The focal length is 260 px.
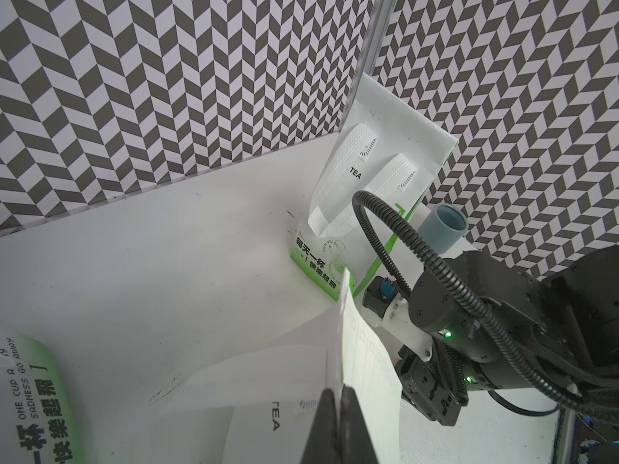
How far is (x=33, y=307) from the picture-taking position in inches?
12.50

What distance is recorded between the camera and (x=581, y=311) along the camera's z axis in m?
0.141

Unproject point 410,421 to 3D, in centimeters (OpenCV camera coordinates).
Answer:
(13.2, 23.3, 31.9)

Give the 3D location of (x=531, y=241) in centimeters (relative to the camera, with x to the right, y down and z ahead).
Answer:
(49.1, 1.9, 54.5)

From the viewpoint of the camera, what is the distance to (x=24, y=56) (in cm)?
30.1

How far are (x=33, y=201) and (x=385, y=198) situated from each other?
464mm

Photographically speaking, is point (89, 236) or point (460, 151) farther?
point (460, 151)

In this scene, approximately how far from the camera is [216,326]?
34.6 cm

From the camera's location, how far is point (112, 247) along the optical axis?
1.264ft

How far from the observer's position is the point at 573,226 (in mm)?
484

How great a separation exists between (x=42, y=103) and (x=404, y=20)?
0.633m

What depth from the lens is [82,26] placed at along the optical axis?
316mm

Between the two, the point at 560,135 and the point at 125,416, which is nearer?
the point at 125,416

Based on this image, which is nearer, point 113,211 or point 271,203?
point 113,211

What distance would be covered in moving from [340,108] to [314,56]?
185 millimetres

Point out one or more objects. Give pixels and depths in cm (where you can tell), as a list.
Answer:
- grey-blue cup [445,225]: 46.5 cm
- cream receipt [356,361]

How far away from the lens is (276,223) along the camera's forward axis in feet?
1.581

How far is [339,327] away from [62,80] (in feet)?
1.375
